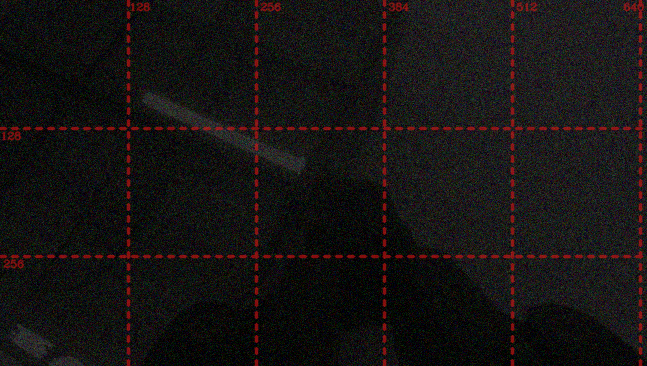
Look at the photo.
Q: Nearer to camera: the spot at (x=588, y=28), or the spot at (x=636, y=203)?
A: The spot at (x=636, y=203).
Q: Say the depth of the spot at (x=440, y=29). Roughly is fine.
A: ~20cm.
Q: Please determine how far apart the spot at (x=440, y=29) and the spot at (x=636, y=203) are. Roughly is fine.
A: ~14cm.
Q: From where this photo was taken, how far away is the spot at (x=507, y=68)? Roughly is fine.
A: ~19cm.
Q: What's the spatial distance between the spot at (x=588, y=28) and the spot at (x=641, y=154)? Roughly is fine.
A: ~8cm.
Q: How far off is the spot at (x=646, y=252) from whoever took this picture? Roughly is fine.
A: ~15cm.
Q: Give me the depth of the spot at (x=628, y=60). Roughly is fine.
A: ~18cm.
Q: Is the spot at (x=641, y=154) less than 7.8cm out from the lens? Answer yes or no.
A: No.
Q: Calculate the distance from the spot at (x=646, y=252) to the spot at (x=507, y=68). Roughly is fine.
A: ~11cm.
